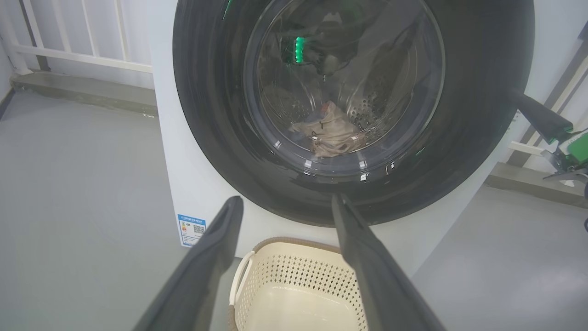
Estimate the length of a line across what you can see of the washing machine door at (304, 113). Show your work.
Real size ≈ 46.5 cm
Edges: (184, 113), (514, 113)
Size in pixels = 514 - 184 = 330 px
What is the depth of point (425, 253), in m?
0.502
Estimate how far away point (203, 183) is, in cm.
46.1
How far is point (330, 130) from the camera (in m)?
0.467
